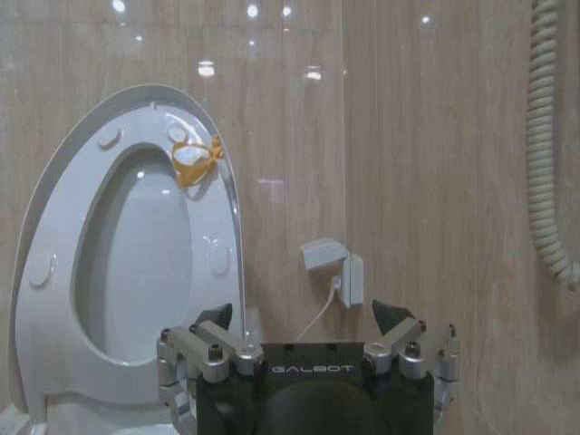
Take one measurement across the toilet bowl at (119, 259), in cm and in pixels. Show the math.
Real span: about 39.5 cm
Edges: (16, 260), (241, 258)
Apparent span = sqrt((241 - 16)^2 + (260 - 258)^2) = 225 px
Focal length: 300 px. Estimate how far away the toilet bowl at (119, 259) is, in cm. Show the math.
Distance = focal length * real span / apparent span = 300 * 39.5 / 225 = 52.7 cm
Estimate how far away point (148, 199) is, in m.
0.580
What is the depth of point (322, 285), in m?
0.856
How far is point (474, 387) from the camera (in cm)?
34.8
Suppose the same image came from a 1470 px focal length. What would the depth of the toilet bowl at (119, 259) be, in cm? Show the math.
Distance = focal length * real span / apparent span = 1470 * 39.5 / 225 = 258.1 cm
